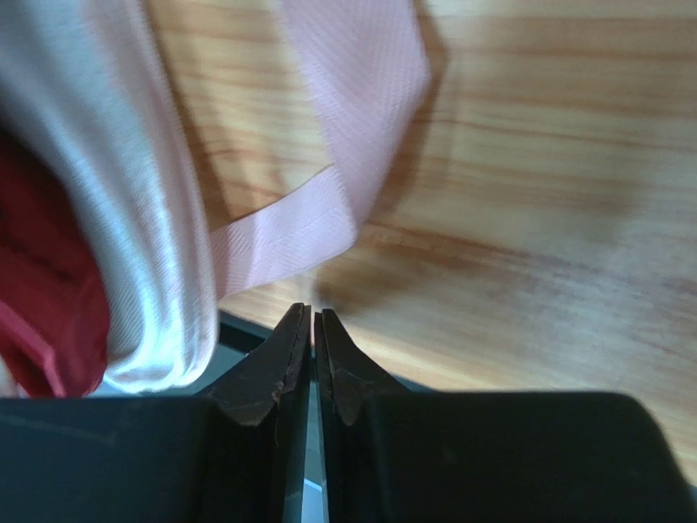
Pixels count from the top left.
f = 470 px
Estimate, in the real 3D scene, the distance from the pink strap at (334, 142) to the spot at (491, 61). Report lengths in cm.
3.3
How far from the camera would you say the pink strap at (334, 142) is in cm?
9.7
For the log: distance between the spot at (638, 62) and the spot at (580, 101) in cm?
0.9
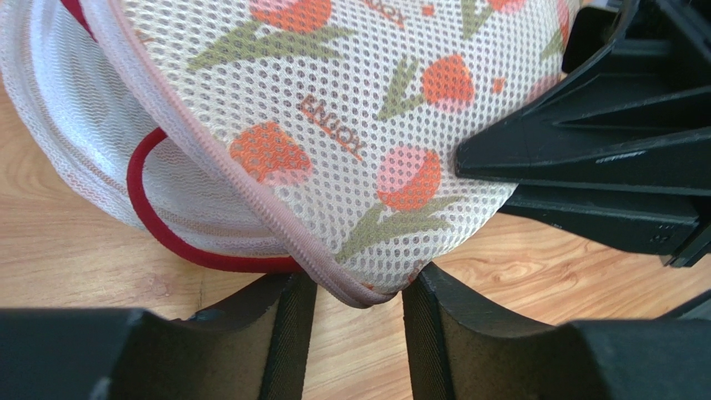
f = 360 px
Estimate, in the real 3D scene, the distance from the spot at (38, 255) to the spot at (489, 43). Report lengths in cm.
18.4
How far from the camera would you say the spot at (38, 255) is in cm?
13.0
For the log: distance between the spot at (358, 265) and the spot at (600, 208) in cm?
8.6
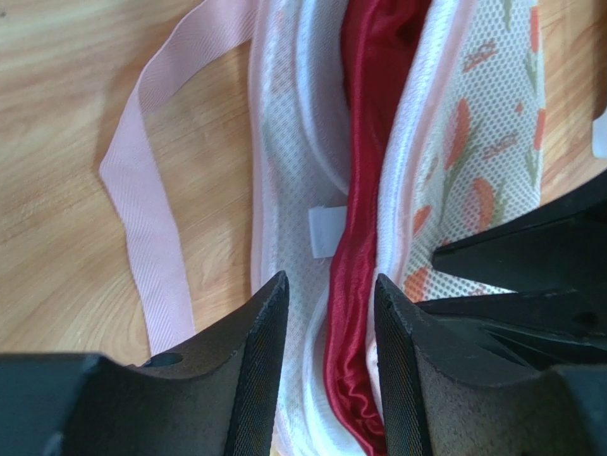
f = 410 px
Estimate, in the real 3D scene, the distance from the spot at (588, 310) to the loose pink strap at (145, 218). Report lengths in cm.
15.4
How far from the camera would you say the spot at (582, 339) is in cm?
10.9
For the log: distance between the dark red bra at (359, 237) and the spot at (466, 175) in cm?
6.4
